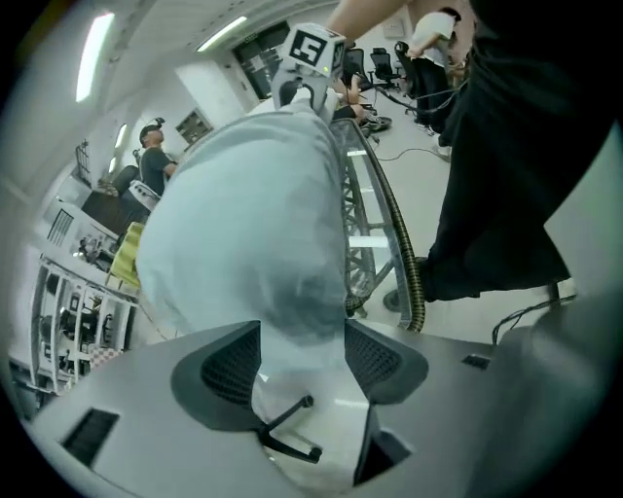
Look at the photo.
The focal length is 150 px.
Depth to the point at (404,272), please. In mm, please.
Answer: Approx. 168 millimeters.
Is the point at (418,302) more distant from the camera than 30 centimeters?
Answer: Nope.
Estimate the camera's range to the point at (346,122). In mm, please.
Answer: Approx. 462 millimeters.
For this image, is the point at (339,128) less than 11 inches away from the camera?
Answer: Nope.
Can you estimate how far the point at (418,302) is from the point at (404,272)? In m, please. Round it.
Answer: Approx. 0.04 meters.
